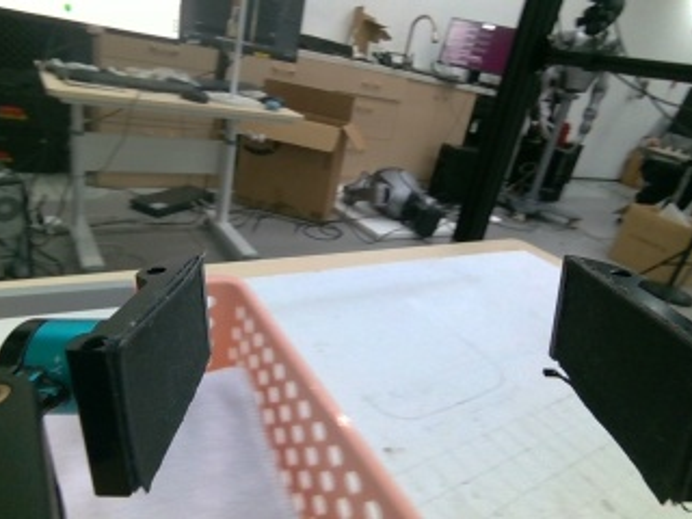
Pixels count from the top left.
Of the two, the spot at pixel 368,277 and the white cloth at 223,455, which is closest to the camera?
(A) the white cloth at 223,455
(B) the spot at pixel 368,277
A
